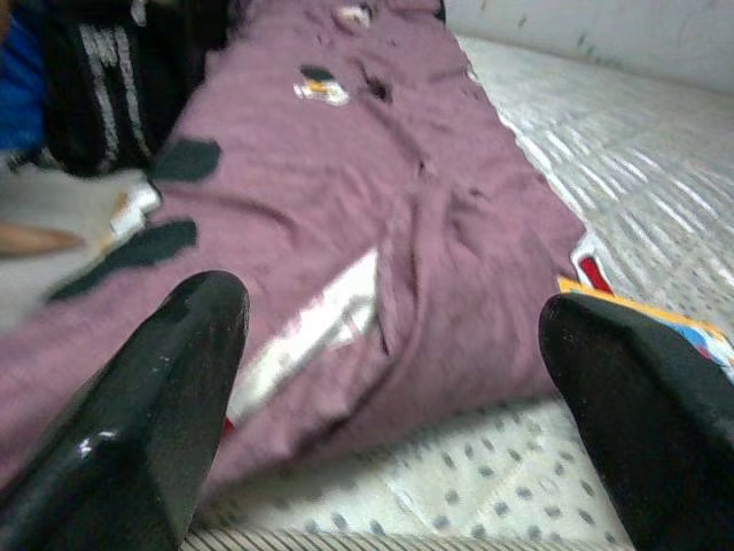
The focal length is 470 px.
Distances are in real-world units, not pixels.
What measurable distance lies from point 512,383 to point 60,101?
113.9 centimetres

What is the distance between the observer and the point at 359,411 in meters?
0.188

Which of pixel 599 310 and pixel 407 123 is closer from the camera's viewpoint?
pixel 599 310

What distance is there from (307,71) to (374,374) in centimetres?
60.9

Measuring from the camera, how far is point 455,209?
1.192 feet

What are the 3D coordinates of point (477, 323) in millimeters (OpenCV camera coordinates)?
(54, 25, 234)

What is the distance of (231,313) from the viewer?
9.1cm

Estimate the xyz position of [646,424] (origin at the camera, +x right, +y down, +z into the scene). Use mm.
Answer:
(39, 22, 66)

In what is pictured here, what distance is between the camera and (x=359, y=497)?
216 millimetres

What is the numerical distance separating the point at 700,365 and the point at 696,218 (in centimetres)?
65.3

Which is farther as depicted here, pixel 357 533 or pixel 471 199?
pixel 471 199

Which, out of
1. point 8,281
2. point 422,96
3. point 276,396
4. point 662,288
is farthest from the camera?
point 8,281

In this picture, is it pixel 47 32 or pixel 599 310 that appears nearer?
pixel 599 310

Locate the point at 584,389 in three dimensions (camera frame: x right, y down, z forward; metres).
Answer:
(0.039, 0.021, 0.084)

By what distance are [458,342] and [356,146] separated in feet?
1.104

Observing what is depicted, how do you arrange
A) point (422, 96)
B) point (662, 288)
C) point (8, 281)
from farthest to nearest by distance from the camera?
point (8, 281)
point (422, 96)
point (662, 288)

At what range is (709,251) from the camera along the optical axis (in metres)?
0.523

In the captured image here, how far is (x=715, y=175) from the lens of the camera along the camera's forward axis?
759 mm

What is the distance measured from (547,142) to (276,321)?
629 millimetres

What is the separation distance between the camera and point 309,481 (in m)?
0.217

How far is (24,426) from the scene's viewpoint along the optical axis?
0.167m

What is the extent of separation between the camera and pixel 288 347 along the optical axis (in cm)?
19.3

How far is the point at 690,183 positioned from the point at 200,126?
2.291ft
